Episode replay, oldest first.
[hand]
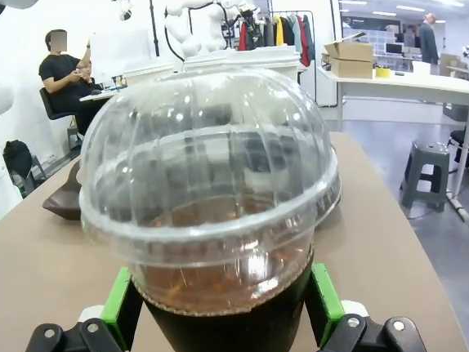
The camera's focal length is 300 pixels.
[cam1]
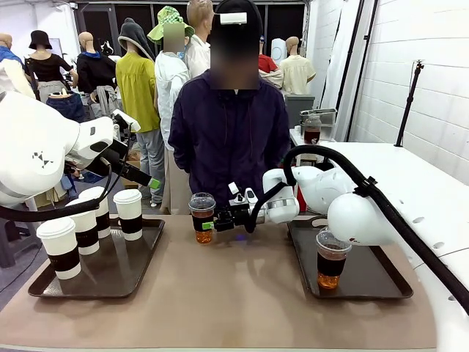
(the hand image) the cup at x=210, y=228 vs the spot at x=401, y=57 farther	the spot at x=401, y=57
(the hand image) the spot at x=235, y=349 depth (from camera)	94 mm
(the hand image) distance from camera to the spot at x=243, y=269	77 mm
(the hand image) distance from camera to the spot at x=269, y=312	89 mm
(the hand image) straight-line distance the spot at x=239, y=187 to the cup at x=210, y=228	12 mm
